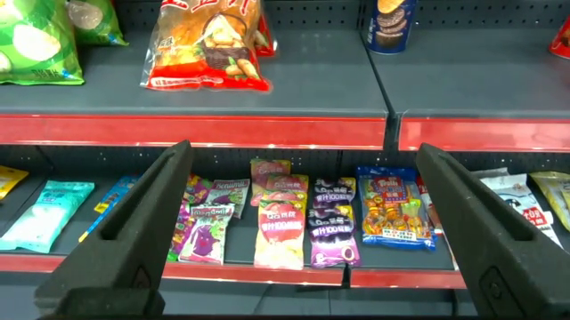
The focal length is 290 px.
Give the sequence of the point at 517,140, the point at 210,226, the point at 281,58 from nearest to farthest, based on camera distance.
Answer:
the point at 517,140, the point at 281,58, the point at 210,226

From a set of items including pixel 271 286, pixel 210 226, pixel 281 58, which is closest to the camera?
pixel 281 58

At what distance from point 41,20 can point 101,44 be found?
0.407 feet

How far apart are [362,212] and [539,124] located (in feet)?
1.415

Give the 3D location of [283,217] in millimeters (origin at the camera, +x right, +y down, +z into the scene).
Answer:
(-2, 125, 714)

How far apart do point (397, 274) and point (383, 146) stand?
40.7cm

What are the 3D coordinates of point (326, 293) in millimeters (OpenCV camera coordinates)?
(143, 436, 1001)

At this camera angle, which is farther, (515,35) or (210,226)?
(210,226)

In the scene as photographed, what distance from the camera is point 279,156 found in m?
0.840

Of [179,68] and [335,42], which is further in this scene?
[335,42]

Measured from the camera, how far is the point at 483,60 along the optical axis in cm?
46.7

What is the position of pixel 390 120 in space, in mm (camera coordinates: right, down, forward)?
(134, -58, 369)

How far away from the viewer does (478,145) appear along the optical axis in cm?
36.3

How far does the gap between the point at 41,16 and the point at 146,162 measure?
53.2 cm

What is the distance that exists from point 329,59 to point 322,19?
144 millimetres

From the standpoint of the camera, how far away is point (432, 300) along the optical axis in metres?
0.977

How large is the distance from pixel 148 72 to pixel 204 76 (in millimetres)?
98

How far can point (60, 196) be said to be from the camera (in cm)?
84.0

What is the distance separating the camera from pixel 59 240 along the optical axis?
2.631 ft

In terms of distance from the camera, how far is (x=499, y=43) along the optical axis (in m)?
0.512

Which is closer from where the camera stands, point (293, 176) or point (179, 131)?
point (179, 131)

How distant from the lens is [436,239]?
69.1 centimetres

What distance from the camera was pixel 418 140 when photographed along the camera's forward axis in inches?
14.28
